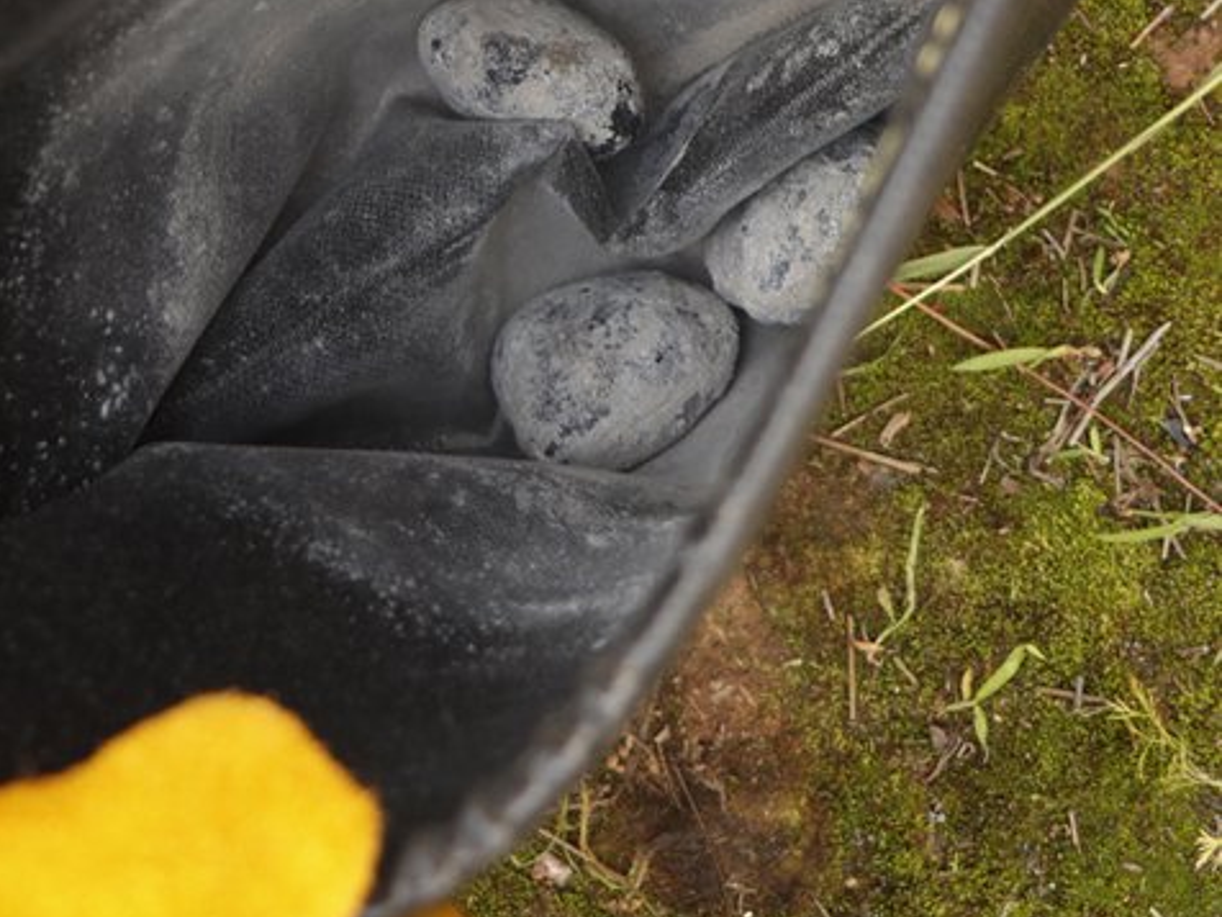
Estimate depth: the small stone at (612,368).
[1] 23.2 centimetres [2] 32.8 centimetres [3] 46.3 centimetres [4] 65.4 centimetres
[3] 46.3 centimetres
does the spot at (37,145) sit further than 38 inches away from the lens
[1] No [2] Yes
[1] No
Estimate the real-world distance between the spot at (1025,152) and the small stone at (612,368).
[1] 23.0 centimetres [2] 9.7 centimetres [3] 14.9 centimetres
[3] 14.9 centimetres
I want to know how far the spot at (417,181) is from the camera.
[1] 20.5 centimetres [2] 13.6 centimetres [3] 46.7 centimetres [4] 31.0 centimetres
[3] 46.7 centimetres
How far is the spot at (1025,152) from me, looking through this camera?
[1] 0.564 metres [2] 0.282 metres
[1] 0.564 metres
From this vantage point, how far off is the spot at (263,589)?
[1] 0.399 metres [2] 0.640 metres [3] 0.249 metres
[1] 0.399 metres
